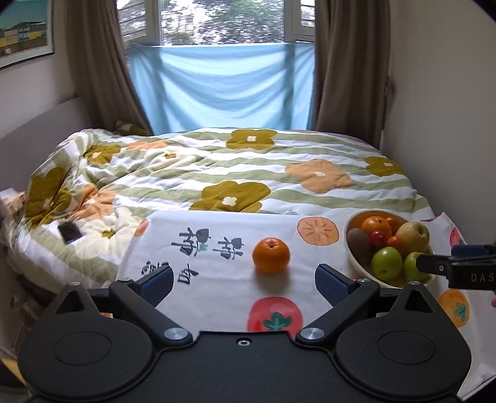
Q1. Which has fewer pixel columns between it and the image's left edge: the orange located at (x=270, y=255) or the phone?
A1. the phone

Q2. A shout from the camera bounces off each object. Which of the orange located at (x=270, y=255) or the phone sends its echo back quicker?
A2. the orange

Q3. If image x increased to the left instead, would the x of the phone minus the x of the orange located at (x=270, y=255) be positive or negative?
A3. positive

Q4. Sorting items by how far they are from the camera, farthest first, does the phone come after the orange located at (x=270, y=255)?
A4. no

